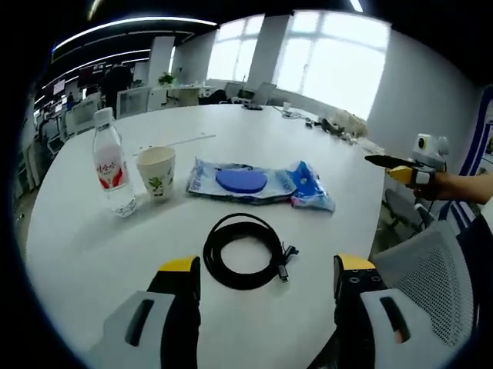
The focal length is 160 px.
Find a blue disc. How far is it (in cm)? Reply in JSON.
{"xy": [235, 181], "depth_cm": 32.8}
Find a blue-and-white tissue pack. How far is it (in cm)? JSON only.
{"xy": [285, 188], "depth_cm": 33.3}
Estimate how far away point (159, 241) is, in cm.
19.5
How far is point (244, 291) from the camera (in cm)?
17.2
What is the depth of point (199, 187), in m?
0.293
